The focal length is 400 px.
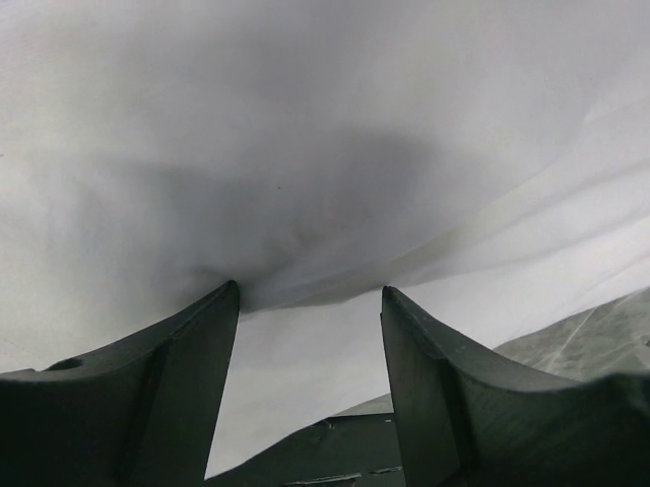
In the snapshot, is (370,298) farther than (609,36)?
Yes

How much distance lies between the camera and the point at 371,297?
16.9 centimetres

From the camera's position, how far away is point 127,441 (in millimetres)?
69

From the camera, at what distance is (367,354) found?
19.5 centimetres

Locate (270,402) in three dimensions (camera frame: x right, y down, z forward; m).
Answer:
(-0.027, 0.079, 0.200)

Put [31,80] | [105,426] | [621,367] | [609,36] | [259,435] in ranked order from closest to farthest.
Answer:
[105,426], [31,80], [609,36], [259,435], [621,367]

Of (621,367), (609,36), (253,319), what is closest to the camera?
(609,36)

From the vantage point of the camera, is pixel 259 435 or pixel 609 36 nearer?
pixel 609 36

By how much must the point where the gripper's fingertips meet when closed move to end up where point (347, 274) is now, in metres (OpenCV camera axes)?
(0.015, -0.007, 0.007)

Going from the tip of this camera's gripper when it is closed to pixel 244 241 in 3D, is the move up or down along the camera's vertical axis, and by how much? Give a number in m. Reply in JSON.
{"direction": "up", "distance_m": 0.019}

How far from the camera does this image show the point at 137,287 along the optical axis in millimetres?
139

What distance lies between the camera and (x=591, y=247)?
0.180 metres

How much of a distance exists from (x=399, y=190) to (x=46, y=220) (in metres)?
0.112

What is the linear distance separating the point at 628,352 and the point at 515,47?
10.93 inches

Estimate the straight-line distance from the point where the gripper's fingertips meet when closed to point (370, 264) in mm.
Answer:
27

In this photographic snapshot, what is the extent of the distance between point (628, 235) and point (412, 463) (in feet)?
0.510

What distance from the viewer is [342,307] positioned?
6.70 inches

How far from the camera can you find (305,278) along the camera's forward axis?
0.495ft

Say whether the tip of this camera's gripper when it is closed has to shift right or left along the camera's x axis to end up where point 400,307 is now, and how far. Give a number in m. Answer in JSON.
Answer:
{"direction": "right", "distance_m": 0.029}

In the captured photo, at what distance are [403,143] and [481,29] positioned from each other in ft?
0.126

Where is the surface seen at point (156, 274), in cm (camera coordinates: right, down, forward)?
(-5.8, 1.0, 13.8)

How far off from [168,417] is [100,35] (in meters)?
0.090

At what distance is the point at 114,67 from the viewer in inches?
3.88

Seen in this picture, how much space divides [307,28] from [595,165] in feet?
0.397

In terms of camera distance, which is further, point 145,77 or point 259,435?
point 259,435

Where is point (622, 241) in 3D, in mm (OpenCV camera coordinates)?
(138, -2, 182)

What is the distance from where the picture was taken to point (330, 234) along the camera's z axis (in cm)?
14.2
